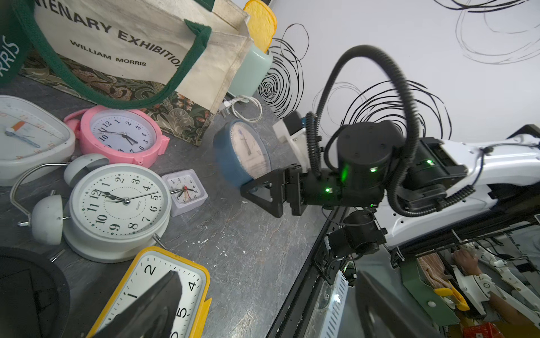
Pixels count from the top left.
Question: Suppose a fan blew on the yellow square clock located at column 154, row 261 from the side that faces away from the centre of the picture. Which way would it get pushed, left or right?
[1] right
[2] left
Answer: 1

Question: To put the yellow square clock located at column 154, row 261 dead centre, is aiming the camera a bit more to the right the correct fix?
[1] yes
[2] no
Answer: 2

